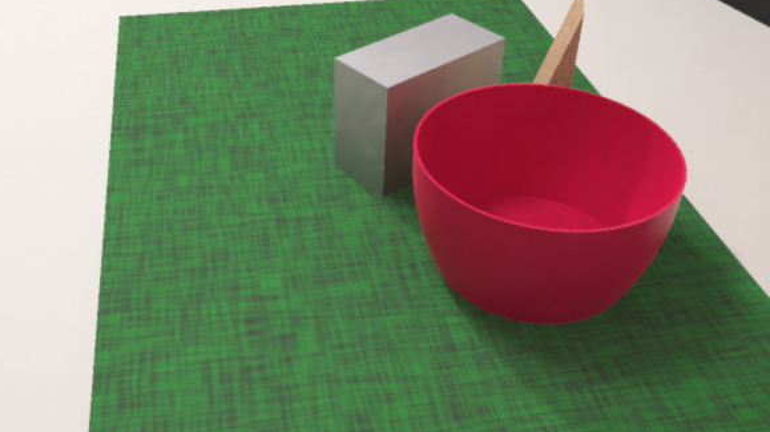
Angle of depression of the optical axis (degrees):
38 degrees
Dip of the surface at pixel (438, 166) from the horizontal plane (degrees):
78 degrees
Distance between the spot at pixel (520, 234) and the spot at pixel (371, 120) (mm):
161 mm
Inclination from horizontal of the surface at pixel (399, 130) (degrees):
90 degrees
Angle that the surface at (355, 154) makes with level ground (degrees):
90 degrees
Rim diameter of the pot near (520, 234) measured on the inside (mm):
150 mm
